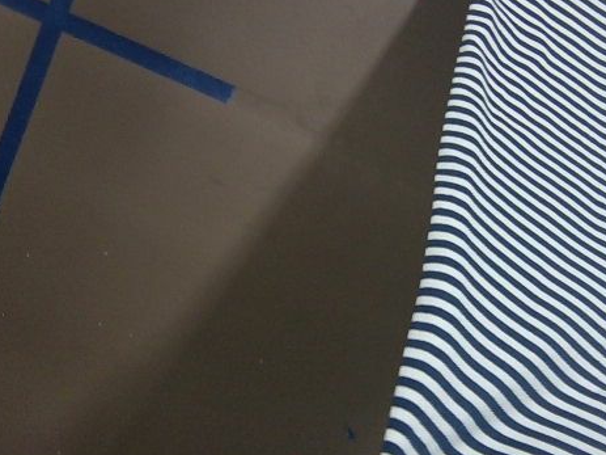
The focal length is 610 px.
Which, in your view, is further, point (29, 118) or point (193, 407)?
point (193, 407)

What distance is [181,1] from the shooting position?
301mm

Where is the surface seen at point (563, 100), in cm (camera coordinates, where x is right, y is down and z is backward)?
(12.3, -6.0, -28.2)

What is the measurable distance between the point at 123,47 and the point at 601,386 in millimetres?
268

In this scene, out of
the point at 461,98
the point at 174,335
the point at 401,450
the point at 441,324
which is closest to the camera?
the point at 401,450

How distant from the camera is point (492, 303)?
236 millimetres

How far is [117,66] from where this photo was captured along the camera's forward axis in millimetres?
306

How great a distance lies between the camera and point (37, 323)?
33.2 cm

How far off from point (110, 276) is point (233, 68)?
0.13 metres

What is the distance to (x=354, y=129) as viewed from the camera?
12.39 inches

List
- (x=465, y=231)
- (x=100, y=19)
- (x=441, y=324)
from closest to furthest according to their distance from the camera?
(x=441, y=324) → (x=465, y=231) → (x=100, y=19)

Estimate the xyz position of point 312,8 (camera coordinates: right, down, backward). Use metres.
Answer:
(0.005, -0.109, -0.302)

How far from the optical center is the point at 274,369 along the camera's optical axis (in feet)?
1.11

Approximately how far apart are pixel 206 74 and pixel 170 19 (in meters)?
0.03

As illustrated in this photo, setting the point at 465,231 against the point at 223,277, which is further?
the point at 223,277

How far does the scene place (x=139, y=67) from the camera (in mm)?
307

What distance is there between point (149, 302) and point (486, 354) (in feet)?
0.60

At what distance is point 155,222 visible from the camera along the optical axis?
1.057 ft

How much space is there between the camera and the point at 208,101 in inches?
12.25

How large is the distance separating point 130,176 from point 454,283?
177 millimetres

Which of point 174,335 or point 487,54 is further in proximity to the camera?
point 174,335

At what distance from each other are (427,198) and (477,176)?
0.219ft

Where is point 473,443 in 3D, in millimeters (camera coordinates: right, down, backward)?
(59, 74, -209)
